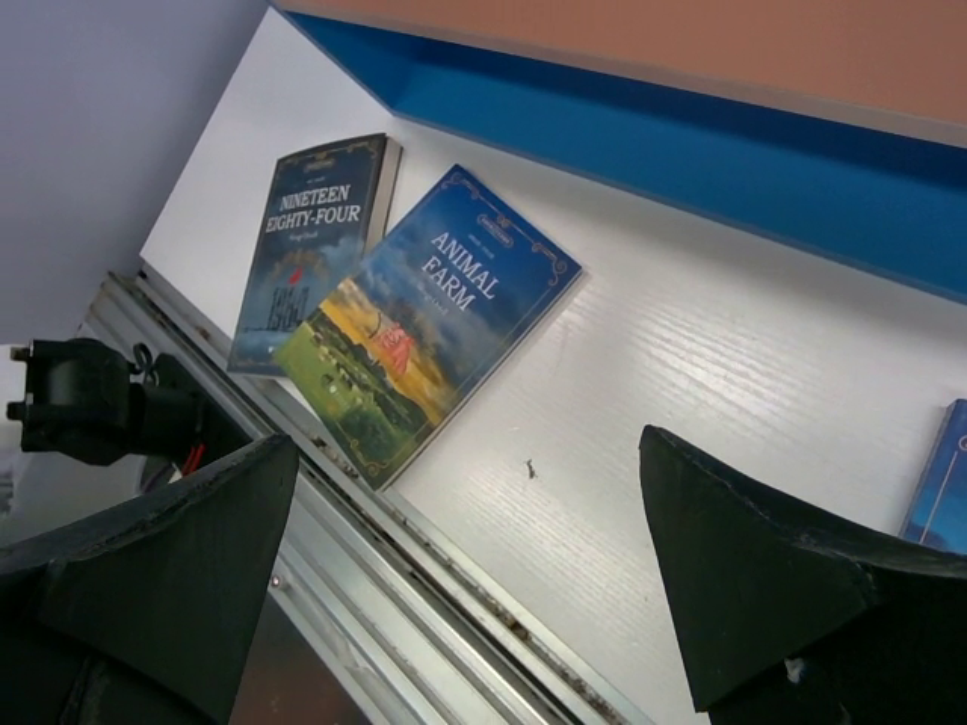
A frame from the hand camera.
<question>In the picture, would the book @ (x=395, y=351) be moved right or left to get to the cover @ (x=934, y=524)?
Options: right | left</question>
<answer>right</answer>
<question>If someone slid the cover @ (x=934, y=524) over to the book, would it travel up or down in the frame?
Options: down | up</question>
<answer>up</answer>
<question>Looking at the book, would the cover @ (x=934, y=524) have to come closer to the camera or go farther from it to end up there?
Options: closer | farther</question>
<answer>farther</answer>
